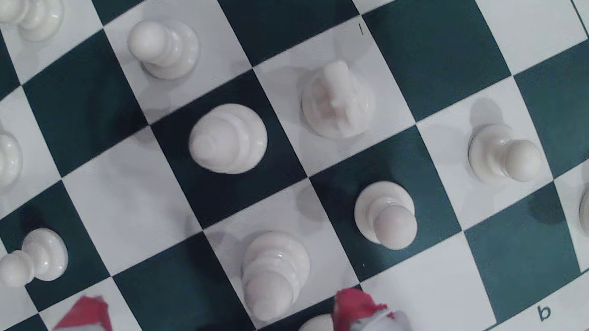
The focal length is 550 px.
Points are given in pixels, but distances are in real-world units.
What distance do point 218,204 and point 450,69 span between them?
8.5 cm

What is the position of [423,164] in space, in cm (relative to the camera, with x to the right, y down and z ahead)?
(4.0, 0.0, 16.6)

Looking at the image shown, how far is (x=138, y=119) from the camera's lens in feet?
0.553

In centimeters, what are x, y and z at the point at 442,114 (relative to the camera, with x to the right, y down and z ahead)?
(4.6, -1.6, 16.5)

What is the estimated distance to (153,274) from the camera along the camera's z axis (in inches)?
6.83

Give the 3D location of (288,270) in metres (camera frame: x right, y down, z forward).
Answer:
(-0.002, 0.030, 0.155)

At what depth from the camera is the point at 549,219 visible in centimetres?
16.6

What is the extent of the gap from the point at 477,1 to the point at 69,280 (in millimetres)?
168

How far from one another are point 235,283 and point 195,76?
0.068m

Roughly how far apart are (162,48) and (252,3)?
0.122 feet

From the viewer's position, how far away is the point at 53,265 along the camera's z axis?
0.550 ft

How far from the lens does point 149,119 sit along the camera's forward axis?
168 millimetres

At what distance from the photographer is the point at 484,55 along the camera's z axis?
0.531 ft

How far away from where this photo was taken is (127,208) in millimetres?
172

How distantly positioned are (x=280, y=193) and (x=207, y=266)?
3.4 centimetres

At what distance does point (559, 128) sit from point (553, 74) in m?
0.018

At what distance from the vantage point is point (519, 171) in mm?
137

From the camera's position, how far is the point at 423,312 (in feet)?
0.561
